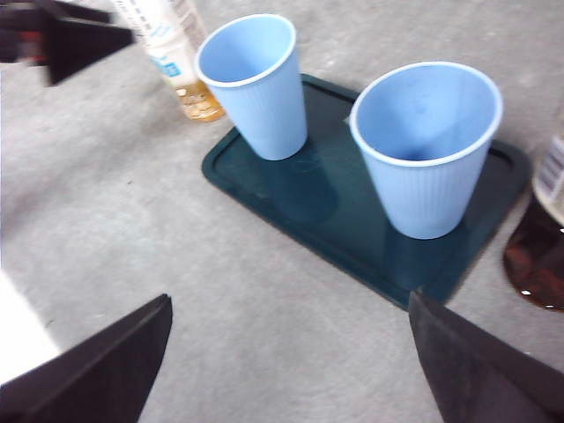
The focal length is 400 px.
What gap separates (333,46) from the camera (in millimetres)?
465

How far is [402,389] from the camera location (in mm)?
259

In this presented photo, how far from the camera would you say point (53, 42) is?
325 millimetres

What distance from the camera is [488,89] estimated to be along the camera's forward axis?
0.761ft

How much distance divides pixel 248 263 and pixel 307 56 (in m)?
0.265

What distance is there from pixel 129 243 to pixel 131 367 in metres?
0.314

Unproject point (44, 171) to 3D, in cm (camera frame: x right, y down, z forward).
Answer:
(-29.9, -4.8, 48.9)

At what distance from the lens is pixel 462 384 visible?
0.091 metres

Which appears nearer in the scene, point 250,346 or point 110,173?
point 250,346

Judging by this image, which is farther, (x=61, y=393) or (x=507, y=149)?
(x=507, y=149)

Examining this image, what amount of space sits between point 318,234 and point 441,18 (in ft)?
0.961

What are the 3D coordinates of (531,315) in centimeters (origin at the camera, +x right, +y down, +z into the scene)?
(15.9, 6.9, 26.2)

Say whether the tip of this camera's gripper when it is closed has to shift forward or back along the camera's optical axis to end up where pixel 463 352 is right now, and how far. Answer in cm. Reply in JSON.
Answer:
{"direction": "back", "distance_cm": 3.4}

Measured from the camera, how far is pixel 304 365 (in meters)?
0.283

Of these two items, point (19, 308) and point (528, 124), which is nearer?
point (528, 124)

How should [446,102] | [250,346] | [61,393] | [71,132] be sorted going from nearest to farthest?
[61,393]
[446,102]
[250,346]
[71,132]

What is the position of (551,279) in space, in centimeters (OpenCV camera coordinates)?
(15.5, 4.1, 23.6)

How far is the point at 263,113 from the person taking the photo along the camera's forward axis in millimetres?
325

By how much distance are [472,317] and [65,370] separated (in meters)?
0.258

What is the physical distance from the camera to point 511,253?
261 millimetres

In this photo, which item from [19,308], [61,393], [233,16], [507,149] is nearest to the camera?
[61,393]

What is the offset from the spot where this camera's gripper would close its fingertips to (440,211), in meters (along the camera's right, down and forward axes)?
(0.099, -0.029, 0.141)

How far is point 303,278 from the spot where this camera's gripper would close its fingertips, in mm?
197

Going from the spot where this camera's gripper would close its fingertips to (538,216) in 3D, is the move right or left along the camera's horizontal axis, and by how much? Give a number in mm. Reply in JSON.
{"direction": "right", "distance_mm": 129}

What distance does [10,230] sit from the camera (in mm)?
449

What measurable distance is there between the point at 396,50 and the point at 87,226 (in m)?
0.377

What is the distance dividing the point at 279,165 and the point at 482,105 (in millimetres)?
192
